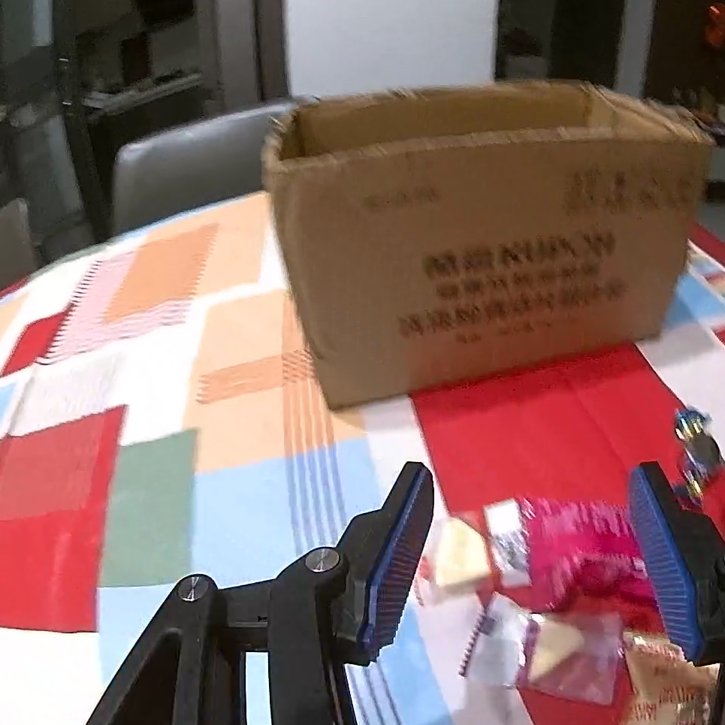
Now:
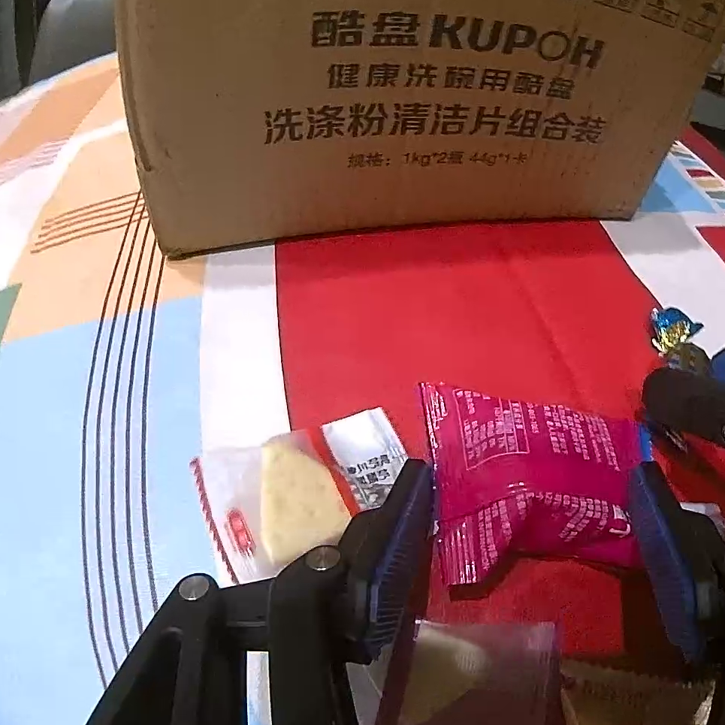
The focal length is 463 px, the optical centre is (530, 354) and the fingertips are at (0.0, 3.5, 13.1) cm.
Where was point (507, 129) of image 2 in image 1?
[559, 304]
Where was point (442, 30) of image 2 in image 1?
[506, 253]
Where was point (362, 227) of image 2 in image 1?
[469, 377]
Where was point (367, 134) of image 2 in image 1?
[467, 324]
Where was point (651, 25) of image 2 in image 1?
[644, 212]
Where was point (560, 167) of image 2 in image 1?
[599, 319]
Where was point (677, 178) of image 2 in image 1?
[696, 287]
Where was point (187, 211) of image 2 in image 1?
[349, 381]
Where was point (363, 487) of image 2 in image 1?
[503, 550]
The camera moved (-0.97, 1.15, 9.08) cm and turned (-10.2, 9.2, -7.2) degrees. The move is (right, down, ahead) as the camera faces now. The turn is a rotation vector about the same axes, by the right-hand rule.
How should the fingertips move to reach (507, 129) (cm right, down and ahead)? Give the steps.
Same point in image 1: (559, 304)
Lens distortion: too large to triangulate
Estimated depth ≈ 16.5 cm
Right of the camera ≈ -0.9 cm
Down from the camera ≈ -8.8 cm
Offset = (right, down, depth) - fingertips = (-0.9, -8.8, 16.5) - (0.0, 3.5, 13.1) = (-0.9, -12.3, 3.4) cm
Is that point where the fingertips would close? no
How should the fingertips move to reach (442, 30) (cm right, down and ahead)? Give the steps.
Same point in image 1: (506, 253)
Lens distortion: too large to triangulate
Estimated depth ≈ 12.0 cm
Right of the camera ≈ -2.8 cm
Down from the camera ≈ -10.4 cm
Offset = (right, down, depth) - fingertips = (-2.8, -10.4, 12.0) - (0.0, 3.5, 13.1) = (-2.8, -13.9, -1.1) cm
Is that point where the fingertips would close? no
